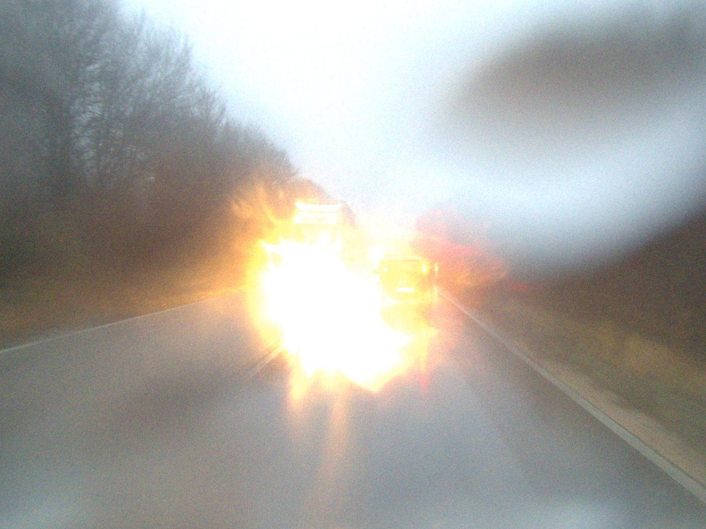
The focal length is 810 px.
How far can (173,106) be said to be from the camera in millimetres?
36580

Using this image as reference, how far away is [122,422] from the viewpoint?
296 inches

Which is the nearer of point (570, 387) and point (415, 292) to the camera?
point (570, 387)

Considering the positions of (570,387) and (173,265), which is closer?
(570,387)

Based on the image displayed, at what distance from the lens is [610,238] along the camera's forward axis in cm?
2818

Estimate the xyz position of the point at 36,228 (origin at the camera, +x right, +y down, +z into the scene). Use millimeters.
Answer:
(-8763, -954, 23297)

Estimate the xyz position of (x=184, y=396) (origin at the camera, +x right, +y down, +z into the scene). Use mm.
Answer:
(-1758, 1321, 8726)

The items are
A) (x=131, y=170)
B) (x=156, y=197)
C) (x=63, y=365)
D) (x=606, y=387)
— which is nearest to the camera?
(x=606, y=387)

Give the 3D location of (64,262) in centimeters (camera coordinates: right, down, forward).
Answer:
(-868, -4, 2526)

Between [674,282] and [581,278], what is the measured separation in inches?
474

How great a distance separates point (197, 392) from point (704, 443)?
5.22 metres

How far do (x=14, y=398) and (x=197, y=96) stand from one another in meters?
29.6

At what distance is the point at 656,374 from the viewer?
9.75m

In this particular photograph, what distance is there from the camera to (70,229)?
24627mm

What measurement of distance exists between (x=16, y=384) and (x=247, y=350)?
3874 millimetres

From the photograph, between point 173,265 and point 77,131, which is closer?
point 77,131

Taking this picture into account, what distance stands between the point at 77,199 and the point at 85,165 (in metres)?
1.11

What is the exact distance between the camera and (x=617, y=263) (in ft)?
85.4

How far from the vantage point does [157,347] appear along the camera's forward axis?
1304 centimetres

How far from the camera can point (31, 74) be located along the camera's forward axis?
2255cm

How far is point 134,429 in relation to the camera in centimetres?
725

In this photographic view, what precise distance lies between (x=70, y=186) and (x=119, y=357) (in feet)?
51.8

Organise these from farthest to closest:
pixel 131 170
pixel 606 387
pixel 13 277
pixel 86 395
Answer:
pixel 131 170
pixel 13 277
pixel 606 387
pixel 86 395
